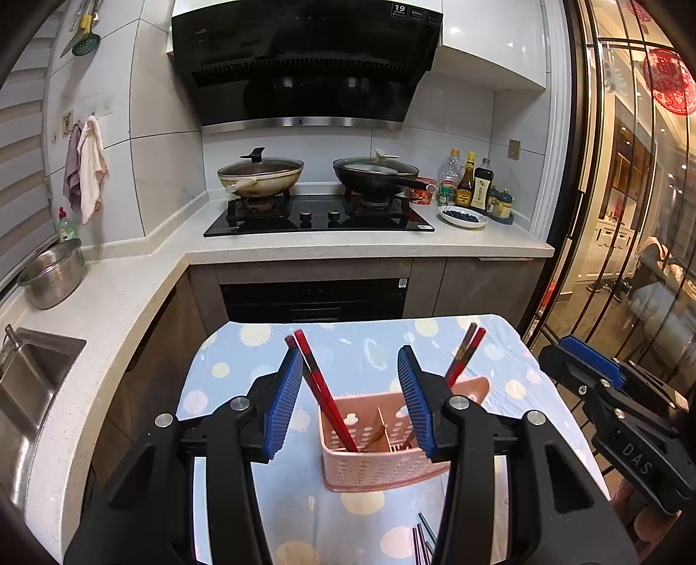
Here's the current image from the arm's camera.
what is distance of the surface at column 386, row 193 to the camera 91.8 centimetres.
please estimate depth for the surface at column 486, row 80 The surface at column 486, row 80 sits about 86.8 centimetres away.
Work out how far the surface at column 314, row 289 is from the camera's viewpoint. Roughly 81.5 centimetres.
